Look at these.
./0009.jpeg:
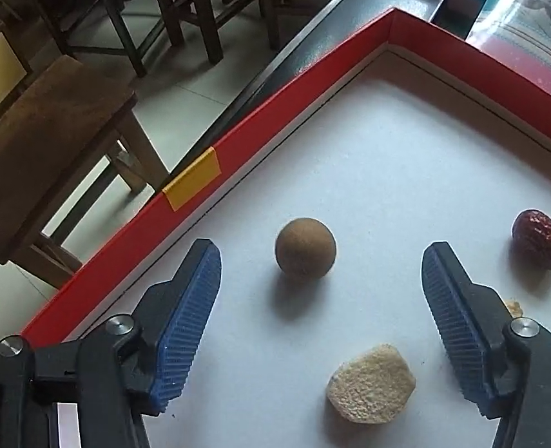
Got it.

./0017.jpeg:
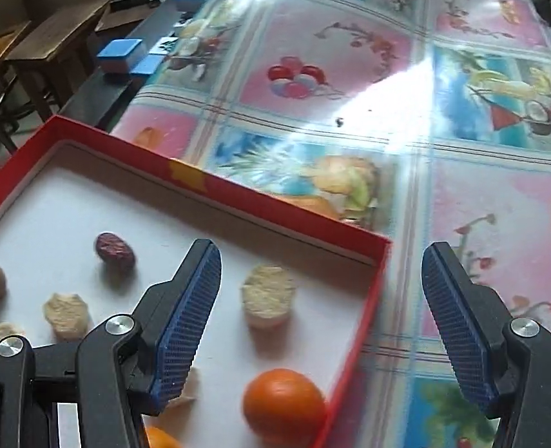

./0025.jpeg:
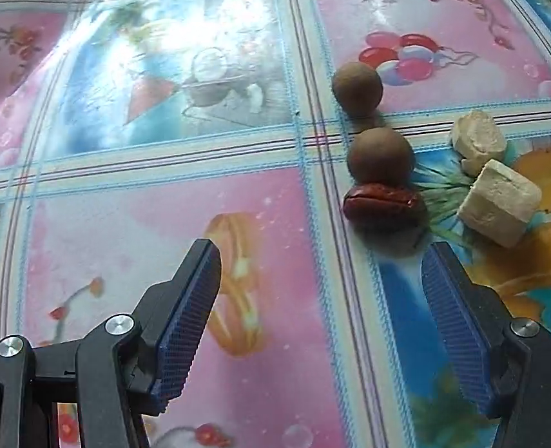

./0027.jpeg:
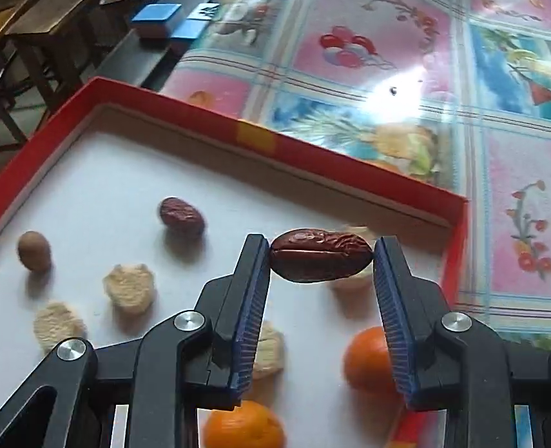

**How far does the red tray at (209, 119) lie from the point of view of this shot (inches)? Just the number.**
9.2

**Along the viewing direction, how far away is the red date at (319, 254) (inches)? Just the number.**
4.6

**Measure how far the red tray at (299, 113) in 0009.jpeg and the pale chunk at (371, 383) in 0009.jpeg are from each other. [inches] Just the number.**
4.5

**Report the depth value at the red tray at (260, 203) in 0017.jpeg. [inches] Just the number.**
8.6

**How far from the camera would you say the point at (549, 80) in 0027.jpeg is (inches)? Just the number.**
10.4

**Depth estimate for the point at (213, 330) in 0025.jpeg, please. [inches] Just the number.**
5.5

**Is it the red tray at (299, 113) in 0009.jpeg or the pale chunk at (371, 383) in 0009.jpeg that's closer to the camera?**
pale chunk

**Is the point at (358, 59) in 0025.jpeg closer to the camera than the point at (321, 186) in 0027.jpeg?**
yes

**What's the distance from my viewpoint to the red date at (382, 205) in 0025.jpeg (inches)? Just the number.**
5.4

